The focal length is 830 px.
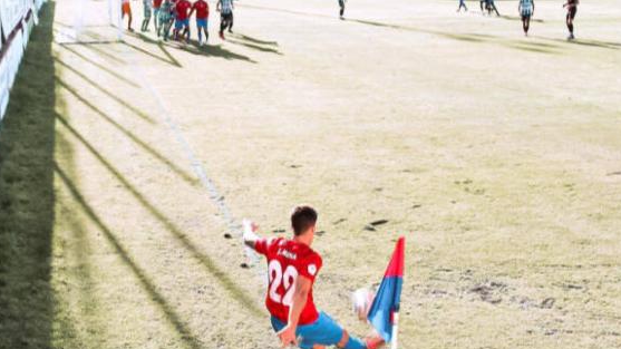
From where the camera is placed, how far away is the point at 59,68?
24.3 m

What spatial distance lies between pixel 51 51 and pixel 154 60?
13.9ft

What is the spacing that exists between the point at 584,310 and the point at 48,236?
624 cm

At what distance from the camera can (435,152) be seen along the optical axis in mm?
14559

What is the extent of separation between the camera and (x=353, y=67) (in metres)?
24.7

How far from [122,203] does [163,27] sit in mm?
24055

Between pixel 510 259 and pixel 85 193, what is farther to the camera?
pixel 85 193

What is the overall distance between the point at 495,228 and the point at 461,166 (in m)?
3.16

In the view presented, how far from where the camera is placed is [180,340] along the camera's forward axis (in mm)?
7456

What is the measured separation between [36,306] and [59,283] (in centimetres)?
61

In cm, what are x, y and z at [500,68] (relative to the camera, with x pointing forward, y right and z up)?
(2432, 555, 310)

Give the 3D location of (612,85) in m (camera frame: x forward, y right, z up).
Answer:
(21.31, 7.75, 2.29)

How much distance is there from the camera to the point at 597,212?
1109cm

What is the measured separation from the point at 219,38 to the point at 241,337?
26.3 m

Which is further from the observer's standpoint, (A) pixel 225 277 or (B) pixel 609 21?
(B) pixel 609 21

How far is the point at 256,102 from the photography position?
19.3 meters

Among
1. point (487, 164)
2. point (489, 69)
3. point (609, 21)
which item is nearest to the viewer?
point (487, 164)

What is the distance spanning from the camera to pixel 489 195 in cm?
1191

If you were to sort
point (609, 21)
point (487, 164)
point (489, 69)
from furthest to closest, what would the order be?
point (609, 21) → point (489, 69) → point (487, 164)

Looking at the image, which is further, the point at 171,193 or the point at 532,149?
the point at 532,149

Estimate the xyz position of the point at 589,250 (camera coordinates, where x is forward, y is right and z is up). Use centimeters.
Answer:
(971, 326, -89)

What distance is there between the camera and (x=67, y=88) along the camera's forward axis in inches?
826

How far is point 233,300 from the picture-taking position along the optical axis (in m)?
8.32
